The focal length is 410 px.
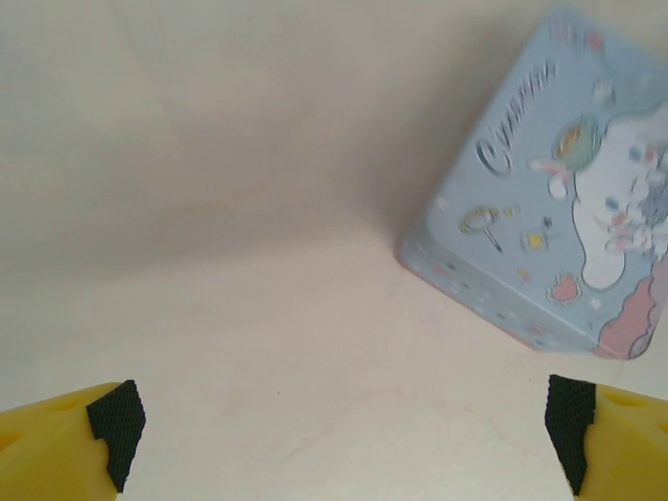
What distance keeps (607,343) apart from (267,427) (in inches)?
7.47

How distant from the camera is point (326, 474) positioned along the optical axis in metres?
0.242

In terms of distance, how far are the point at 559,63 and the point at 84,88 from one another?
1.011ft

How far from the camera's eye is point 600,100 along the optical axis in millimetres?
231

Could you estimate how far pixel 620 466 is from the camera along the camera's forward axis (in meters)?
0.071

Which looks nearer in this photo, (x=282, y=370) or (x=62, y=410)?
(x=62, y=410)

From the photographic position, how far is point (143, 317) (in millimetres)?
252

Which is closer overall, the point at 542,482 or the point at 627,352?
the point at 627,352

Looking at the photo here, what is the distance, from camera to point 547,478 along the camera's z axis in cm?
25.4

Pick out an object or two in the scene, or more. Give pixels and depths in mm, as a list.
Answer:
- tin [564,199]: 214 mm

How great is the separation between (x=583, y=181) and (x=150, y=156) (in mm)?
266

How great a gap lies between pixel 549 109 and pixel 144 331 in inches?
10.61

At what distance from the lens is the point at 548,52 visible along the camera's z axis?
234 mm

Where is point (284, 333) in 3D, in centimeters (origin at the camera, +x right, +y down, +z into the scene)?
(-3.2, 5.3, 25.8)

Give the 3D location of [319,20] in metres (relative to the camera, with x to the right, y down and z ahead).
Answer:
(-0.011, -0.177, 0.315)

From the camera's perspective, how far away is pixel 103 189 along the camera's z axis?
268mm

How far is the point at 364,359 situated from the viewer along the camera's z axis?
26.0 cm

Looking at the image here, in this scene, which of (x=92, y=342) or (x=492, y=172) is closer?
(x=492, y=172)
